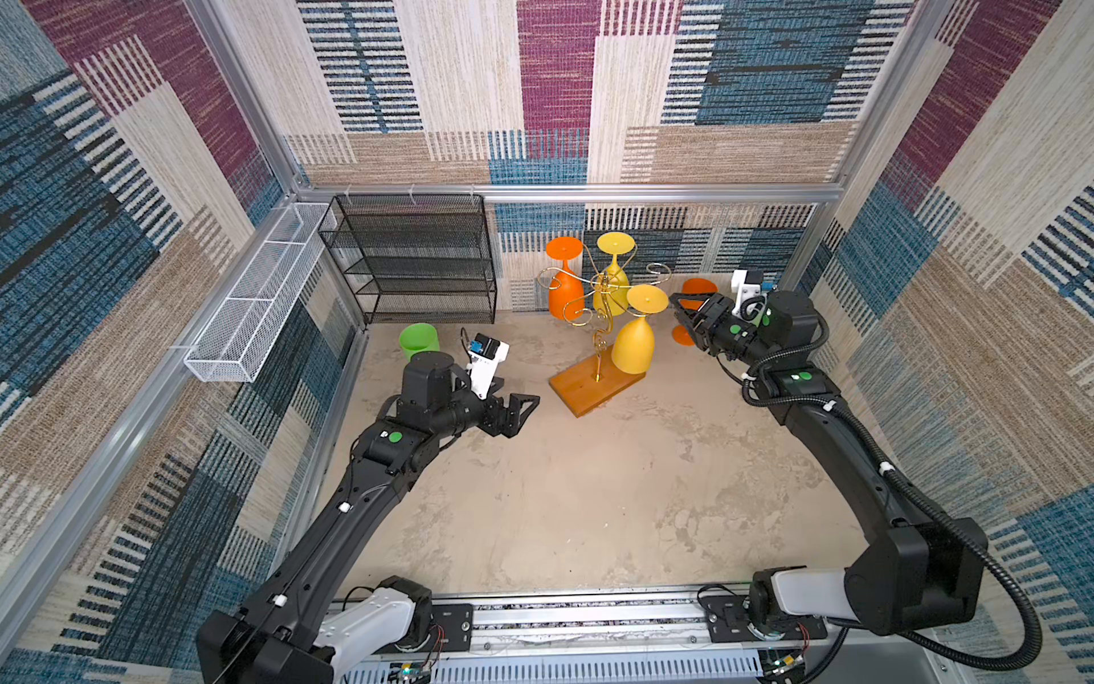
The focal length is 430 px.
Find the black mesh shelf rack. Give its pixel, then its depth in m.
(408, 259), 1.130 m
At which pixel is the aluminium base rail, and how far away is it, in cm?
(643, 639), 73.9 cm
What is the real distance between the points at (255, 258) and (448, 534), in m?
0.63
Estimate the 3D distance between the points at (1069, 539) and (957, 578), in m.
0.32
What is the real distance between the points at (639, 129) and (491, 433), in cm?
68.6
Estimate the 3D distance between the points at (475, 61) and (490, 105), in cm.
7.7
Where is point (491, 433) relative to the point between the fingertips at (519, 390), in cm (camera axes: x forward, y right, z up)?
-8.9, -3.5, -5.7
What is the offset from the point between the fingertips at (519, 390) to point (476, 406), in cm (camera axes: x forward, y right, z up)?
-10.3, -5.5, -1.5
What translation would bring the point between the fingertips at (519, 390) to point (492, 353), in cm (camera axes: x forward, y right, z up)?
-10.3, -3.2, 6.4
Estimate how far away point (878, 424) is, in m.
0.90
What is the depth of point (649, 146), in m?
0.92
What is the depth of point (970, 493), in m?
0.70
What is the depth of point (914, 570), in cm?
40.9
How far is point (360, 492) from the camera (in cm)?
47.6
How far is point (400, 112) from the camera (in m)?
0.84
